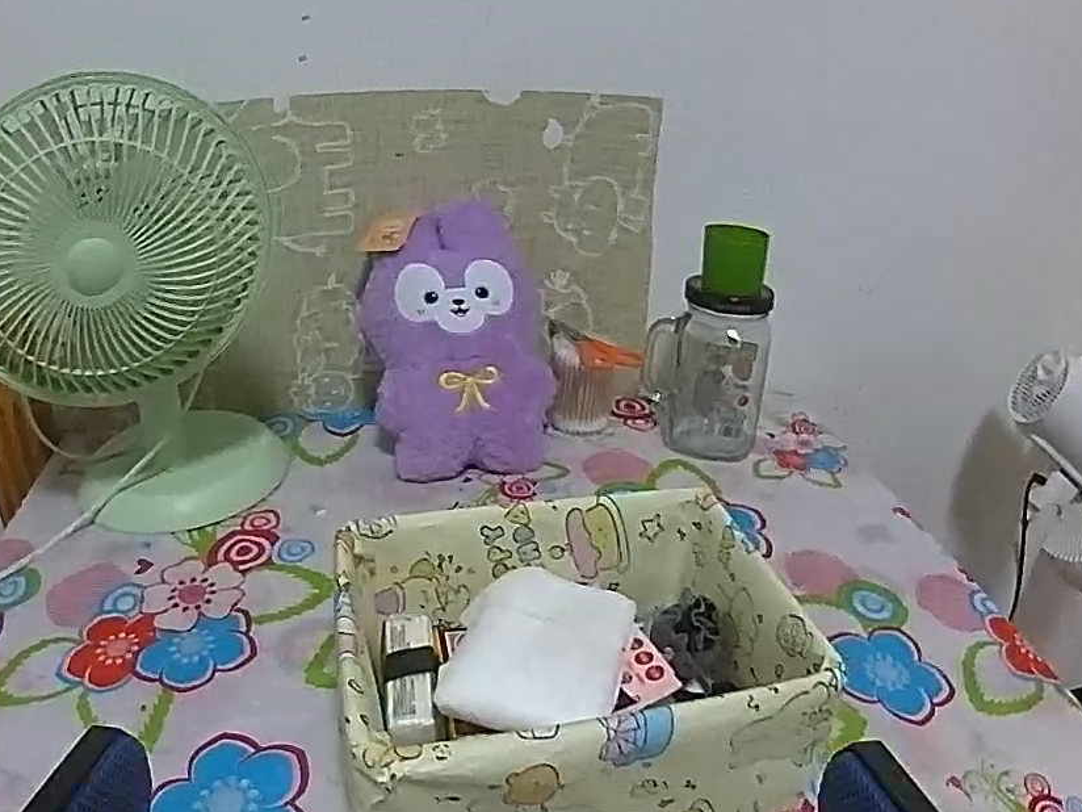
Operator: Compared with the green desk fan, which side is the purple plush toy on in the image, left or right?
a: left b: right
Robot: b
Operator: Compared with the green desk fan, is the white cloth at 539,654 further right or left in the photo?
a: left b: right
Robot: b
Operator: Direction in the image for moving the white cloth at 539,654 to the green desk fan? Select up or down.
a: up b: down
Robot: a
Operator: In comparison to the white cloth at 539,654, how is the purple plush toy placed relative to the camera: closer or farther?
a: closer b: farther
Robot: b
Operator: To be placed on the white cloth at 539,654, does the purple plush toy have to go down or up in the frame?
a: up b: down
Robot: b
